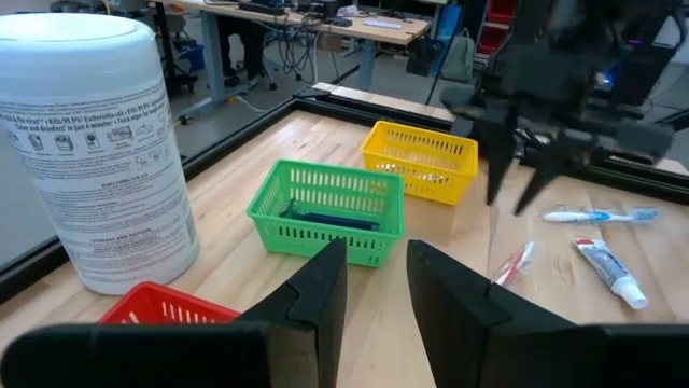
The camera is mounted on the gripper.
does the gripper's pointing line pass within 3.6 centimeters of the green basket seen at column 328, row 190 no
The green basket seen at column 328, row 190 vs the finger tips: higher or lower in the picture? In the picture, the green basket seen at column 328, row 190 appears higher than the finger tips.
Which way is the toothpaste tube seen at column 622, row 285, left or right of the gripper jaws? Right!
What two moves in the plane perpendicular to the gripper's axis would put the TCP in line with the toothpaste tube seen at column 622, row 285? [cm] Go 27.0 centimeters to the right and 14.9 centimeters down.
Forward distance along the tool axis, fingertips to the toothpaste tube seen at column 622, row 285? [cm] The toothpaste tube seen at column 622, row 285 is 20.5 centimeters ahead.
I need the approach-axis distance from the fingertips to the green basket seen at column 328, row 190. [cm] I'd say 30.5 centimeters.
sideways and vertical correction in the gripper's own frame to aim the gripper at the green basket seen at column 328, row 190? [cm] The alignment correction needed for the green basket seen at column 328, row 190 in the gripper's own frame is 3.4 centimeters to the left and 8.1 centimeters down.
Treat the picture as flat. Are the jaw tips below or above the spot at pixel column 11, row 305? In the picture, the jaw tips are above the spot at pixel column 11, row 305.
